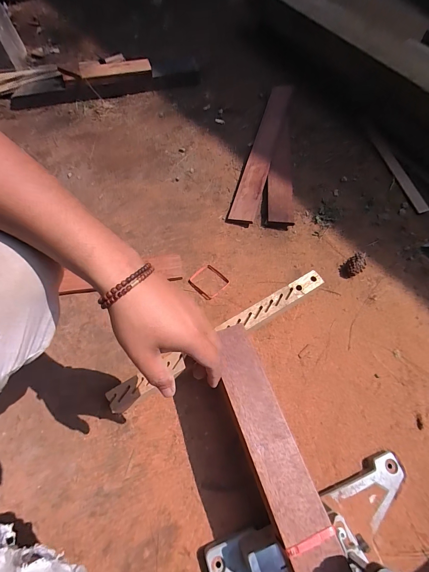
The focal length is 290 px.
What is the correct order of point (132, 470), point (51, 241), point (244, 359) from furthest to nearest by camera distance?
point (132, 470) → point (244, 359) → point (51, 241)

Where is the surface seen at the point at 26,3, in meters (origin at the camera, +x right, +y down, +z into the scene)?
(-0.667, -1.002, 1.019)

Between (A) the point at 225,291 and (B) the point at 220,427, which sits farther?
(A) the point at 225,291

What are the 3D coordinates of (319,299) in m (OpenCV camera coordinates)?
(0.234, 0.029, 0.638)

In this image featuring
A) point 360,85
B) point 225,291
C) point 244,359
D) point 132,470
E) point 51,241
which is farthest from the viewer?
point 360,85

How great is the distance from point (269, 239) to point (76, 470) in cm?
60.8

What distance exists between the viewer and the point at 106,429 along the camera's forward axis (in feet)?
1.70

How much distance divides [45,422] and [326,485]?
1.637ft

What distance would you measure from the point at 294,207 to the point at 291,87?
0.43 metres

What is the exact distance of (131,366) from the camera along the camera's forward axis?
1.859 ft

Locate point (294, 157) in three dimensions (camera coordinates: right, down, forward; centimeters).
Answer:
(22.9, -36.4, 81.5)

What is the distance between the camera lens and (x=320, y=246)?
2.290 feet

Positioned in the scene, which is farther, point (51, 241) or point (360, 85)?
point (360, 85)

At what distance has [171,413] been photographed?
530 millimetres

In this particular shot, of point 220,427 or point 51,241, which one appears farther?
point 220,427

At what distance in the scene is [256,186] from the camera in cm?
74.0

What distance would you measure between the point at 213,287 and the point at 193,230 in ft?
0.54

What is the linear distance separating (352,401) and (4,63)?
134.0cm

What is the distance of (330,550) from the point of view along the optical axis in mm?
344

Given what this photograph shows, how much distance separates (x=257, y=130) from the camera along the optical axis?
0.83 meters

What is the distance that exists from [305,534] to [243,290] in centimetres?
41.2

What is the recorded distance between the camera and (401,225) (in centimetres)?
72.8

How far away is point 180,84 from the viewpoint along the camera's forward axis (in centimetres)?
94.0
